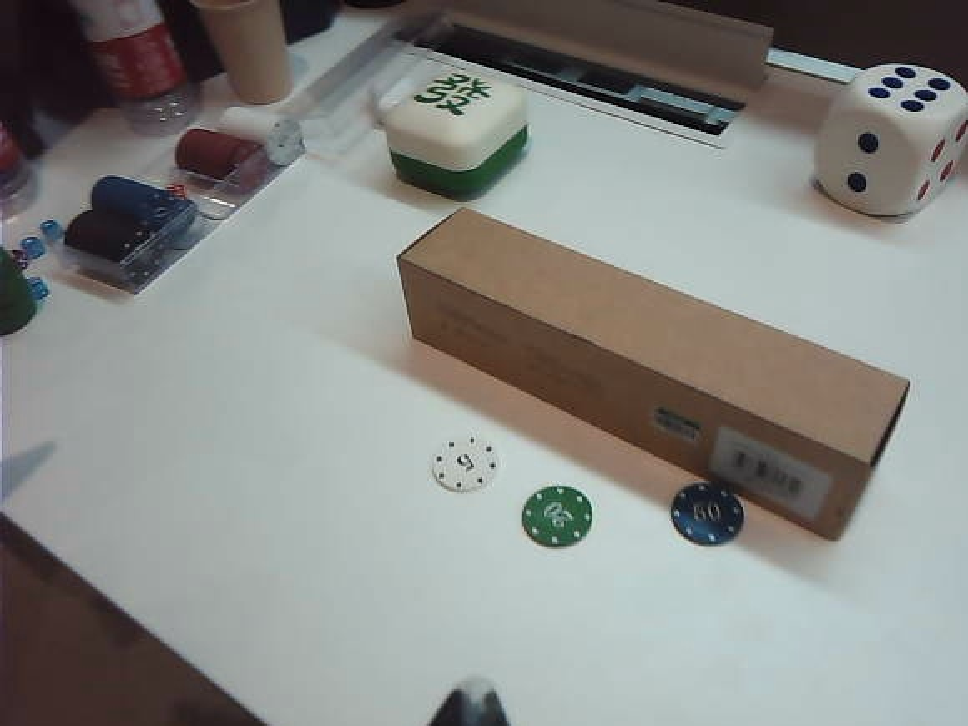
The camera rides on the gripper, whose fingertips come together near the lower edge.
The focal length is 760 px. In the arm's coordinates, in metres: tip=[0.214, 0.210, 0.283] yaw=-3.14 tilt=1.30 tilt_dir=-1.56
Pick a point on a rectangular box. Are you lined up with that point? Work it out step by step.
Rectangular box: at (653, 364)
Where the gripper would land if it went straight down: below the image
Error right in the image ≈ 0.054 m
Error up in the image ≈ 0.247 m
Image right, in the arm's axes = (cos(yaw), sin(yaw)) = (cos(-3.14), sin(-3.14)) = (-1.000, -0.002)
Image up, in the arm's axes = (-sin(yaw), cos(yaw)) = (0.002, -1.000)
Move = error right * image right + error up * image up = 0.054 * (-1.000, -0.002) + 0.247 * (0.002, -1.000) = (-0.054, -0.247) m
New position = tip + move = (0.214, 0.210) + (-0.054, -0.247) = (0.160, -0.037) m
Distance to move = sqrt((-0.054)^2 + (-0.247)^2) = 0.253 m
Lined up (within 0.02 m)? 0.253 >= 0.02, so no
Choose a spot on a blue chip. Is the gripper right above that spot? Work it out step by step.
Blue chip: at (706, 514)
Where the gripper would land if it went straight down: below the image
Error right in the image ≈ 0.083 m
Error up in the image ≈ 0.199 m
Image right, in the arm's axes = (cos(yaw), sin(yaw)) = (cos(-3.14), sin(-3.14)) = (-1.000, -0.002)
Image up, in the arm's axes = (-sin(yaw), cos(yaw)) = (0.002, -1.000)
Move = error right * image right + error up * image up = 0.083 * (-1.000, -0.002) + 0.199 * (0.002, -1.000) = (-0.083, -0.199) m
New position = tip + move = (0.214, 0.210) + (-0.083, -0.199) = (0.131, 0.011) m
Distance to move = sqrt((-0.083)^2 + (-0.199)^2) = 0.216 m
Lined up (within 0.02 m)? 0.216 >= 0.02, so no
